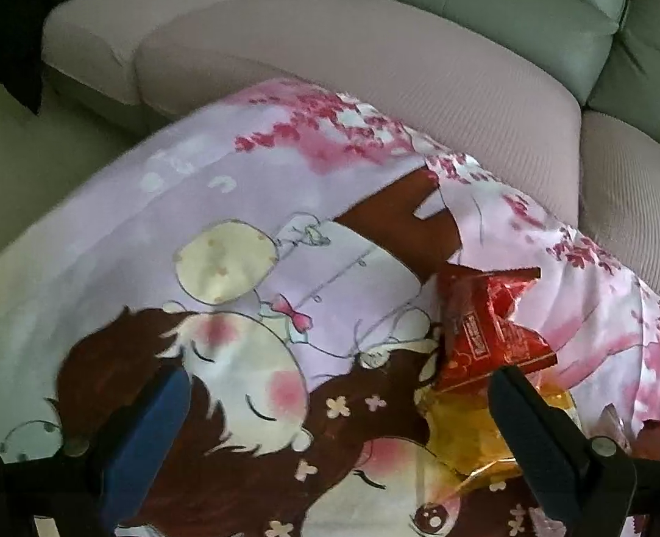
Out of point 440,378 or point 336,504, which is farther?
point 440,378

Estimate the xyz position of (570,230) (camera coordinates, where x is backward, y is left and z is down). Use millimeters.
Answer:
(-312, -235, -37)

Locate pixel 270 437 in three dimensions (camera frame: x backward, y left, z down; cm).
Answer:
(-17.9, 3.1, 8.8)

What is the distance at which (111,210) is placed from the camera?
23.9cm

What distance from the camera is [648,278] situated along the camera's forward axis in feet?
1.034

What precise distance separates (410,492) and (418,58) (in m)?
0.559

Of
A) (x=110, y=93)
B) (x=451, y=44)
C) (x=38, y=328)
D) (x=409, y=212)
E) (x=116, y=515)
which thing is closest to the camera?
(x=116, y=515)

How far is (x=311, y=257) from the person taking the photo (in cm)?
23.8

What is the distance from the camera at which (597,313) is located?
254 mm

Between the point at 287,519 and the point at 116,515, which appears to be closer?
the point at 116,515

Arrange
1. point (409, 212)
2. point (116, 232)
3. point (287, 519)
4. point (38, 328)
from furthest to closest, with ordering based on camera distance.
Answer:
1. point (409, 212)
2. point (116, 232)
3. point (38, 328)
4. point (287, 519)

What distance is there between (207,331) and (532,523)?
0.743 feet

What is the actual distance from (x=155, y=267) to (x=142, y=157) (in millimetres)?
116

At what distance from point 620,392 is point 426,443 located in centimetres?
17.6

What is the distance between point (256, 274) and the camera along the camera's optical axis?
0.226 meters

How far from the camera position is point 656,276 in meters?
0.316

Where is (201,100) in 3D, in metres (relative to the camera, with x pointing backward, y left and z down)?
(-0.507, 0.197, -0.254)

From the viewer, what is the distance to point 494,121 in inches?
16.93

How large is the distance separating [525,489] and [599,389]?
104 mm

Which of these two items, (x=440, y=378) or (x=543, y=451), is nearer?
(x=543, y=451)

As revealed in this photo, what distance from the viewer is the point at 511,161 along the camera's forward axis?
15.19 inches

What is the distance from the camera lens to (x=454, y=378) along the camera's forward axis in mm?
198

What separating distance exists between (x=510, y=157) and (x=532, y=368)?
295 millimetres
